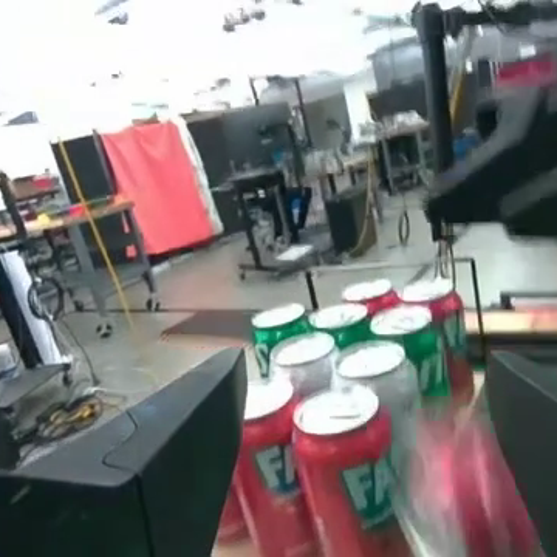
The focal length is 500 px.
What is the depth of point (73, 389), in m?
3.06
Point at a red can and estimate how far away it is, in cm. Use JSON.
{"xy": [342, 440], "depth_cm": 29.1}
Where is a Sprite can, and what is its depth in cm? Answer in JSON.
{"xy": [404, 324], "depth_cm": 41.5}
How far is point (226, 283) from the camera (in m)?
4.56
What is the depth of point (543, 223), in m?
0.15
